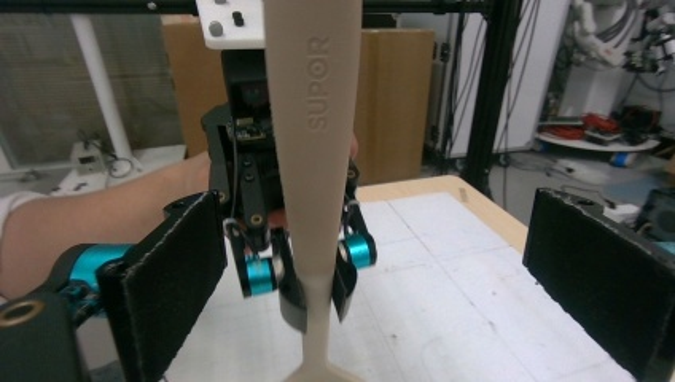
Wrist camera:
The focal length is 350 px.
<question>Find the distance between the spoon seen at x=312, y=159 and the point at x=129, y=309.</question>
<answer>5.0cm</answer>
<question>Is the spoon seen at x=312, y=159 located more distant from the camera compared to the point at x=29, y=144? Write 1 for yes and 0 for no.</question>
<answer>0</answer>
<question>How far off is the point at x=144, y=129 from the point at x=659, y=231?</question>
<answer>329.0cm</answer>
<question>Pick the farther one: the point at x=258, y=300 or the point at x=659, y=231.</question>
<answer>The point at x=659, y=231</answer>
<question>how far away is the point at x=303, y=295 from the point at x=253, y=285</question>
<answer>2.2cm</answer>
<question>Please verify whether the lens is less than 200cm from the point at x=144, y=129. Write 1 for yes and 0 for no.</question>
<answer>0</answer>
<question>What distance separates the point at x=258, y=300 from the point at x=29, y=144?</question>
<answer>304.2cm</answer>
